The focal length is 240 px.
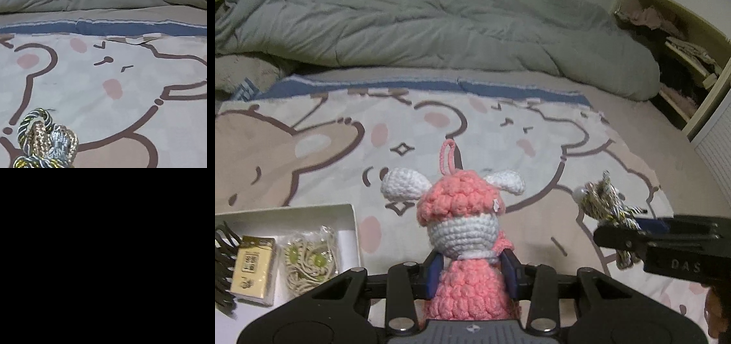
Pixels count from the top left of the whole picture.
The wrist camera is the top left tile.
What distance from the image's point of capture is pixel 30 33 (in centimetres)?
48.6

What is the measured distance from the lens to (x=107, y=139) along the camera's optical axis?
12.33 inches

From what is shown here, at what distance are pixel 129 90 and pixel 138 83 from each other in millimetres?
23

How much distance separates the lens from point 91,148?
301 mm

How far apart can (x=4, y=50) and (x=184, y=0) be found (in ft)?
1.71

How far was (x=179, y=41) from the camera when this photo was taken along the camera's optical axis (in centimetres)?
48.1

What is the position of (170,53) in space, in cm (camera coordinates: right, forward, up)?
(13.2, 45.3, 6.2)

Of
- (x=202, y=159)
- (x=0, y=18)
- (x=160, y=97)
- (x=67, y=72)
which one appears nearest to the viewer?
(x=202, y=159)

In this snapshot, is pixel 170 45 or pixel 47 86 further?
pixel 170 45

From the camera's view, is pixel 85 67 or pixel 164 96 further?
pixel 85 67

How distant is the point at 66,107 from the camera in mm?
352

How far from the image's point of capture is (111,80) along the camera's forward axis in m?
0.40

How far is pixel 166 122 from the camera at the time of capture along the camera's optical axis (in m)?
0.34

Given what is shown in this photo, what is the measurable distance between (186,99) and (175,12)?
1.153 ft

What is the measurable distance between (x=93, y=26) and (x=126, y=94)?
0.23 meters

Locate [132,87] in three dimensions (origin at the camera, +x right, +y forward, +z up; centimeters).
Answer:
(4.7, 38.7, -0.4)

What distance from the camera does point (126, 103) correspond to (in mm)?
361

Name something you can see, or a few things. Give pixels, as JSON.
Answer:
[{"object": "blue band", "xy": [108, 27]}]
